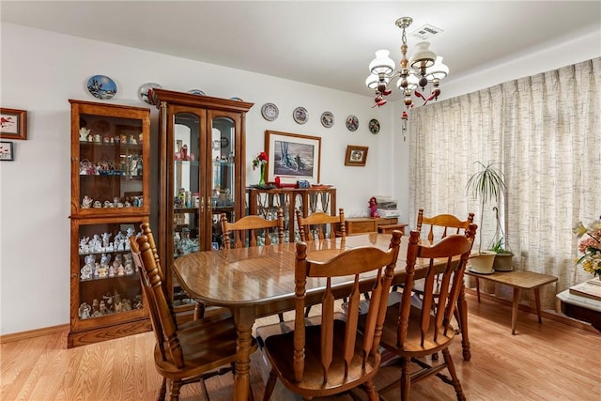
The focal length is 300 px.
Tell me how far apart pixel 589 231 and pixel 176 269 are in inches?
82.8

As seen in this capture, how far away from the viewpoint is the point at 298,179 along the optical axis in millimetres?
3811

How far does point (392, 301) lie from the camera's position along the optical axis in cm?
235

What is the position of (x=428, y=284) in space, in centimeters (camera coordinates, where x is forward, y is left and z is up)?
(150, -64, -42)

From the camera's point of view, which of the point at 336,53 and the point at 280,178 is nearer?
the point at 336,53

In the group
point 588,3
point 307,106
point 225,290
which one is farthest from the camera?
point 307,106

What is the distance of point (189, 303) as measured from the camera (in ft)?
9.37

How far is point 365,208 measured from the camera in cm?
439

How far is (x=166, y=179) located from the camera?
269cm

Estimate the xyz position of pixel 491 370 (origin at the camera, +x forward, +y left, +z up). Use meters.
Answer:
(2.07, -1.31, -1.16)

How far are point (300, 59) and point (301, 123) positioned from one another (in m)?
0.88

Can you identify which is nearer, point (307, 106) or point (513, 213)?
point (513, 213)

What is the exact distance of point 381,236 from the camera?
2.75 meters

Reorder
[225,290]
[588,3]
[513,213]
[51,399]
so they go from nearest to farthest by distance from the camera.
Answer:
[225,290]
[51,399]
[588,3]
[513,213]

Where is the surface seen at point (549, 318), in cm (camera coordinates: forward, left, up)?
(286, -236, -112)

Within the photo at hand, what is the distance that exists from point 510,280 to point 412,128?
2.32m

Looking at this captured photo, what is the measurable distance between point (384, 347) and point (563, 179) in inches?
97.6

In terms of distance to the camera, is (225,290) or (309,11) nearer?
(225,290)

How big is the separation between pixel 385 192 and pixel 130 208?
135 inches

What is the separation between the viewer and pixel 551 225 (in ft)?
9.27

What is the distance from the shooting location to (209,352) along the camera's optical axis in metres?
1.43

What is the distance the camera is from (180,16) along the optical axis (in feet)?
7.56

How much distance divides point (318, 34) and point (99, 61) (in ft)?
6.48
